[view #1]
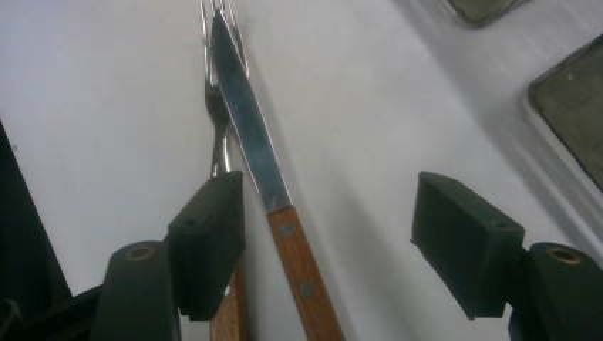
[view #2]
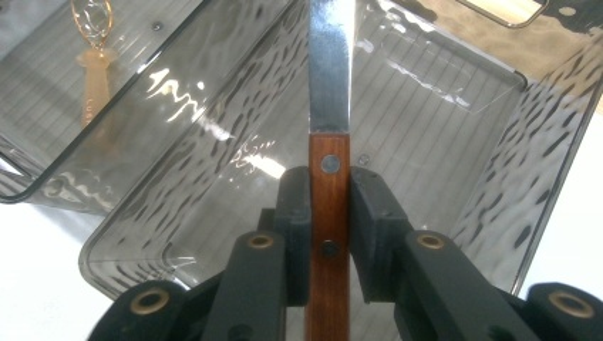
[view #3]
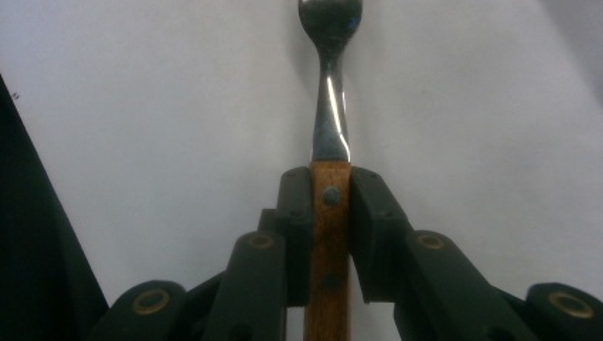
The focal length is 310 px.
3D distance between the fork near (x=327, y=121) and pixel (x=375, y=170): 1.7 inches
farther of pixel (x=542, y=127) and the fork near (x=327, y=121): Pixel (x=542, y=127)
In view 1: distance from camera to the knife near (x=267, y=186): 5.7 inches
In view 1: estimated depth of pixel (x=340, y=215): 5.9 inches
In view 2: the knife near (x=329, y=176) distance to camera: 3.3 inches
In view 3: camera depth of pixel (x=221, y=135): 5.0 inches
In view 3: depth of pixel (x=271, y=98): 5.1 inches
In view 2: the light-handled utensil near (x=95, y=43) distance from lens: 9.0 inches
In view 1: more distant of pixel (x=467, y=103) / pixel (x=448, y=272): Pixel (x=467, y=103)
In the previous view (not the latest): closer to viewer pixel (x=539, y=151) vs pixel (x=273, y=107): Pixel (x=539, y=151)
